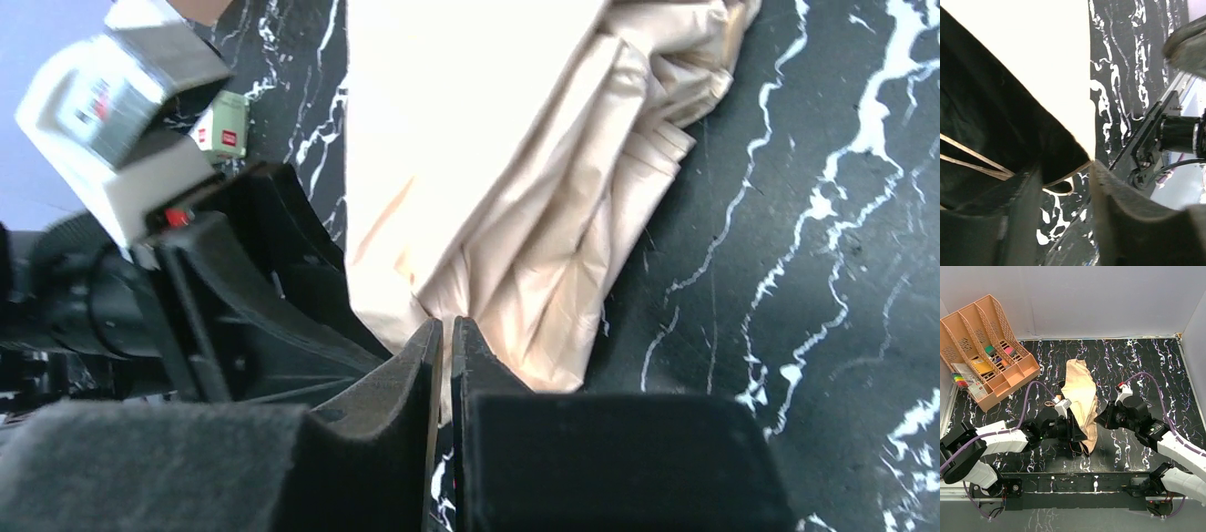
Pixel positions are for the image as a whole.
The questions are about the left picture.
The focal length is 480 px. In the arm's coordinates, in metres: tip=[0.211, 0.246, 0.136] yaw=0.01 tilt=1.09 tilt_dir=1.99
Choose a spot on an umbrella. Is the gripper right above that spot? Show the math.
Umbrella: pixel (521, 166)
Spot straight below the gripper: (536, 322)
Gap right in the image ≈ 0.015 m (measured parallel to the ground, though from here the point appears left of the landing spot)
Gap up in the image ≈ 0.054 m
Image right, in the arm's axes = (cos(yaw), sin(yaw)) = (cos(0.01), sin(0.01)) = (1.000, 0.010)
Image up, in the arm's axes = (-sin(yaw), cos(yaw)) = (-0.010, 1.000)
Move = gap right × image right + gap up × image up = 0.015 × (1.000, 0.010) + 0.054 × (-0.010, 1.000) = (0.014, 0.054) m
Target = tip + move = (0.211, 0.246) + (0.014, 0.054) = (0.225, 0.300) m
Length of the move = √(0.014² + 0.054²) = 0.056 m
Lined up (within 0.02 m)? 0.056 ≥ 0.02, so no
